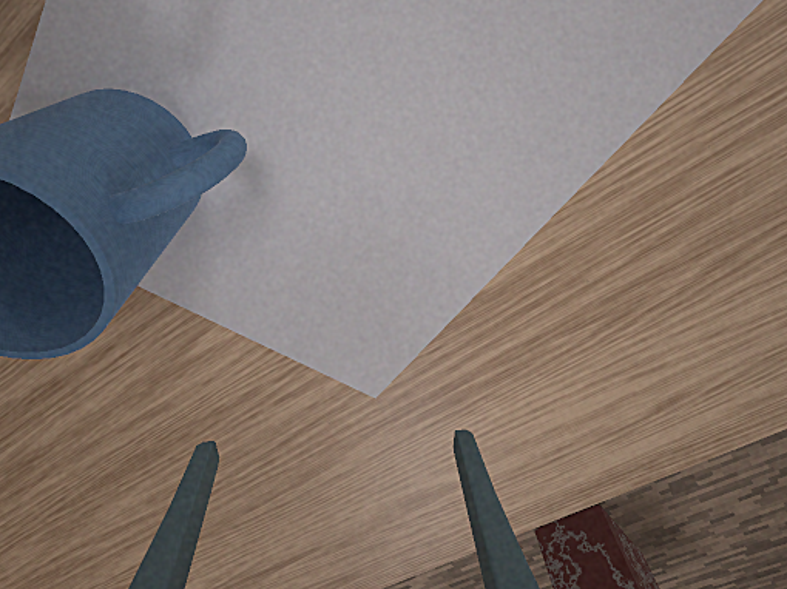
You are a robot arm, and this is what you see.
fingertips to the mug: 15 centimetres
the spot at pixel (699, 65) lateral side vs the fingertips: right
tool-frame planar gripper move to the spot at pixel (290, 586): left 6 centimetres, then down 36 centimetres
